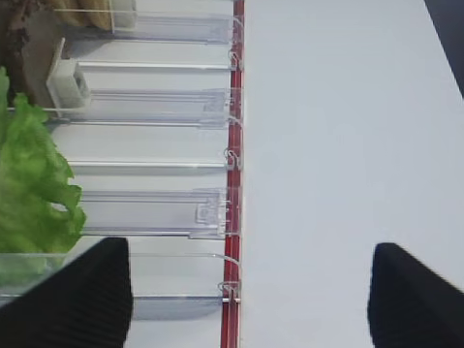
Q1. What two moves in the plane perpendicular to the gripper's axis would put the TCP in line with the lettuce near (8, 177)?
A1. Move the gripper 136 mm left and 34 mm down.

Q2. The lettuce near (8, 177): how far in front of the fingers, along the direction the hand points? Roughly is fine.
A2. Roughly 139 mm ahead of the tips.

